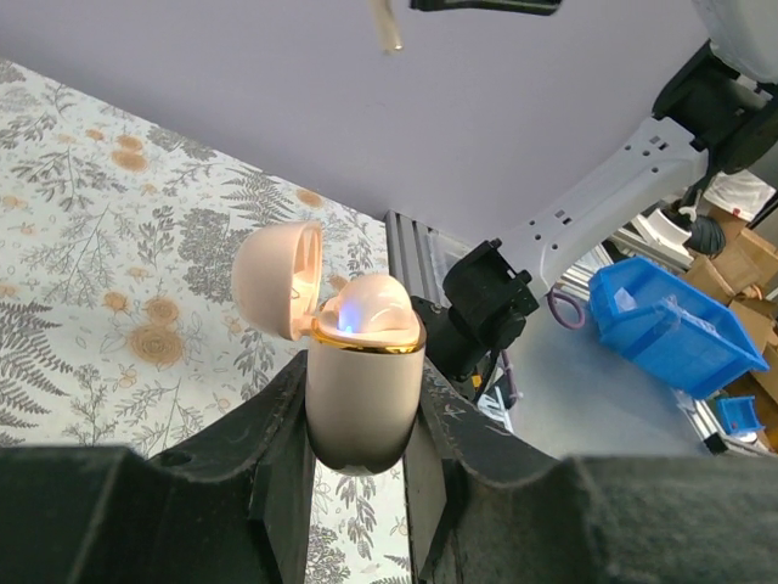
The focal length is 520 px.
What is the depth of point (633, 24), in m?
0.667
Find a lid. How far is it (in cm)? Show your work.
Pixel: (277, 260)
Edge pixels: (276, 225), (276, 335)
Apparent span = 335 - 225 = 110 px
Actual span: about 2.0 cm
Distance = focal length * actual span / apparent span = 520 * 2.0 / 110 = 9.5 cm
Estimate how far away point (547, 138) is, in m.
0.766
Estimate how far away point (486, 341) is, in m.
0.524
